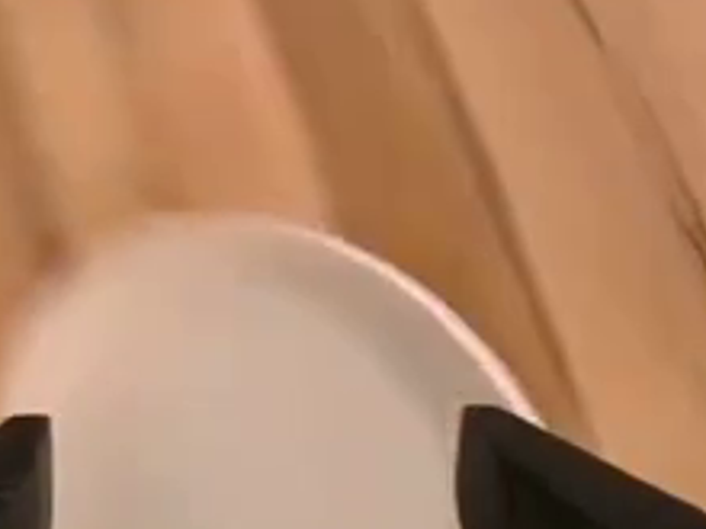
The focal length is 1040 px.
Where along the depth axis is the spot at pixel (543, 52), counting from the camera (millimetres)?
Depth: 248 millimetres.
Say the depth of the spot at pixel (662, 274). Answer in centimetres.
Roughly 24.1 centimetres from the viewpoint.
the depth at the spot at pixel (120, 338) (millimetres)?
It's about 311 millimetres away.
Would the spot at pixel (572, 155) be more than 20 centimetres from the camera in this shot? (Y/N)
Y
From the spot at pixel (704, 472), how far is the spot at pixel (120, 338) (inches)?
Just about 6.4 inches.
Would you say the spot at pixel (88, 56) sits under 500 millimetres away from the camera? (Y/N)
Y
